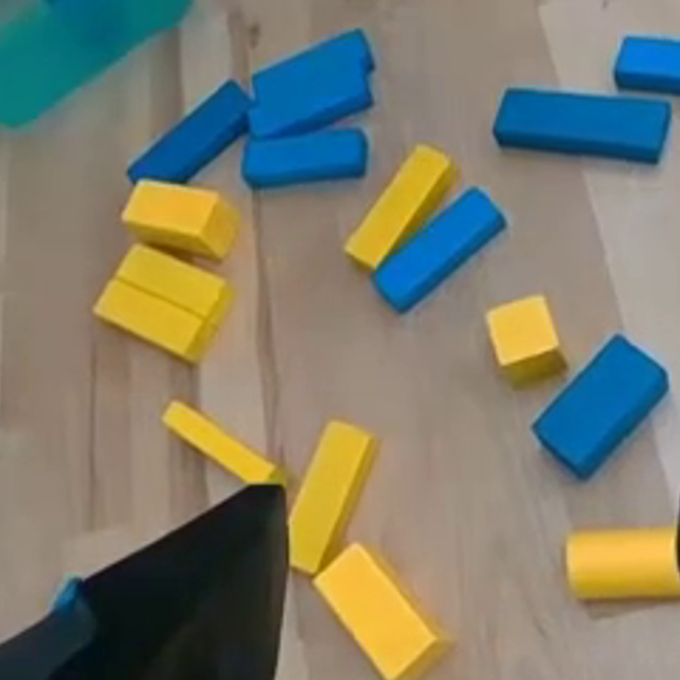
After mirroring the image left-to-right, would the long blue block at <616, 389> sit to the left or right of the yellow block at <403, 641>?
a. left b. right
a
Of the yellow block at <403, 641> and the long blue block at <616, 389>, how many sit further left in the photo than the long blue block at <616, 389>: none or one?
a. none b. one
b
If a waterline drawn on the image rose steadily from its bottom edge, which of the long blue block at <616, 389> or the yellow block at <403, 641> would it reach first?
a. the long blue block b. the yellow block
b
